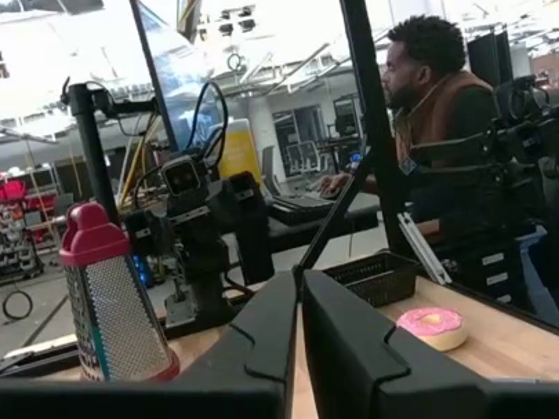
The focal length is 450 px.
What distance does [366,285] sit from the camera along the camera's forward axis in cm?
68.8

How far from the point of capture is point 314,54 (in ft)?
15.494

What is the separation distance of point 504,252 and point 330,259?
1.084 ft

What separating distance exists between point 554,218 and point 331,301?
1055mm

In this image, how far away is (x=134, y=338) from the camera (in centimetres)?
56.5

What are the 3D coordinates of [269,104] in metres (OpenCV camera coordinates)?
(-0.110, -1.139, 4.825)

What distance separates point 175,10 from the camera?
4062 mm

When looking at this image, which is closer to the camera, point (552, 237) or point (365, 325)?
point (365, 325)

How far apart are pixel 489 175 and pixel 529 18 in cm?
432.5

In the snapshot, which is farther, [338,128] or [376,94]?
[338,128]

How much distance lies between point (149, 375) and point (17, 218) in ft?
15.690

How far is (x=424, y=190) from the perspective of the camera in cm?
91.6

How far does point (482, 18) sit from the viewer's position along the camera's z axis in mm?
4315

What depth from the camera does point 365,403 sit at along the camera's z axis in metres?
0.066

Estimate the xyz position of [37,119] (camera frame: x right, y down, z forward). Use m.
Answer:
(-2.487, -0.930, 4.461)

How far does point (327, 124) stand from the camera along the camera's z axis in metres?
4.882

